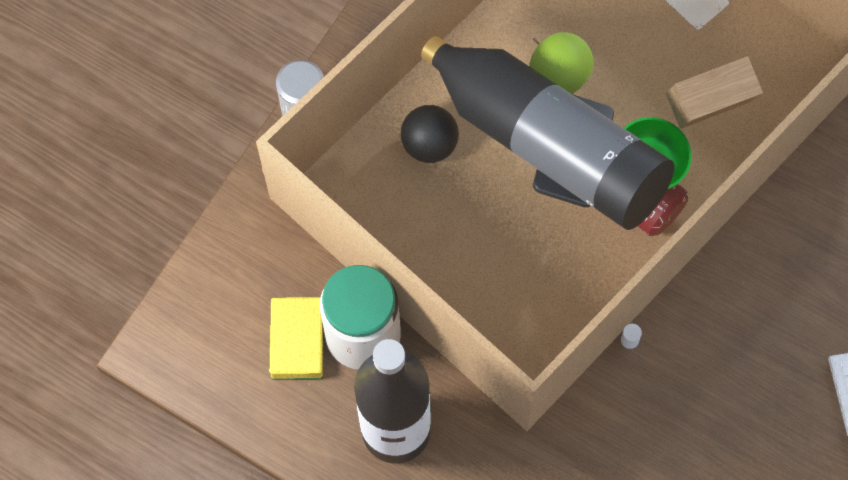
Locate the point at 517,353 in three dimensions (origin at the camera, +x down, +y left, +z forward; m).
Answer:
(0.126, -0.104, 2.098)

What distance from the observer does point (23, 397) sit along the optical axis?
9.220ft

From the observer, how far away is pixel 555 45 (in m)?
2.077

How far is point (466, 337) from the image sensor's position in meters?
1.954

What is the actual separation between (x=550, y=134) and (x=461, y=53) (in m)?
0.152

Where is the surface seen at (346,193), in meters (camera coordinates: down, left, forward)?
(-0.053, 0.089, 2.163)

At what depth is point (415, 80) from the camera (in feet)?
7.248

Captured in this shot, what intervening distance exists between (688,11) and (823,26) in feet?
0.519

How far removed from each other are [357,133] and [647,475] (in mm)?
515

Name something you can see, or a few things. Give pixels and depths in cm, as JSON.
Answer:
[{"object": "cap", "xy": [631, 336], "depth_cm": 207.5}, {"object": "sponge", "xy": [296, 339], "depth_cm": 207.7}]

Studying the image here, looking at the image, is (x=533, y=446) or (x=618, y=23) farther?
(x=618, y=23)

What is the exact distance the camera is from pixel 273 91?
2.972m

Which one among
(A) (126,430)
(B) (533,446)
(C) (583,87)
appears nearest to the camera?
(B) (533,446)

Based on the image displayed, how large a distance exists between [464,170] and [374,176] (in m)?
0.104

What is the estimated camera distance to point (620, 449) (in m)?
2.063

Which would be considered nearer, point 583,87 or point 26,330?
point 583,87

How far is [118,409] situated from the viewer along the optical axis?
2.803 meters

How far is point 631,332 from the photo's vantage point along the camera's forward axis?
6.813 ft
